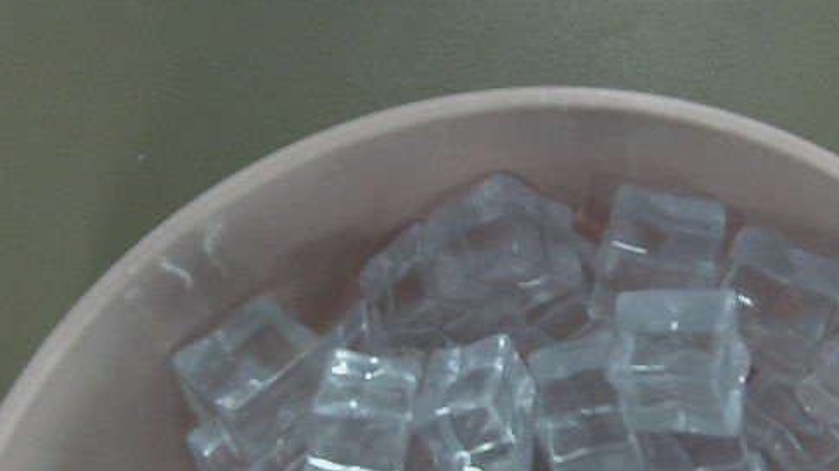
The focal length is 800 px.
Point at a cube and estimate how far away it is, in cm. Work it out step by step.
Location: (663, 239)
Edge pixels: (600, 248), (718, 267)
Size in pixels = √((718 − 600)² + (267 − 248)²) = 120 px
True size ≈ 2.3 cm
Distance from the camera = focal length × true size / size in pixels = 800 × 2.3 / 120 = 15.3 cm
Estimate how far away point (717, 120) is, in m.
0.133
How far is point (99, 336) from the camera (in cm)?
13.0
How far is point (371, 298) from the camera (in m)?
0.170
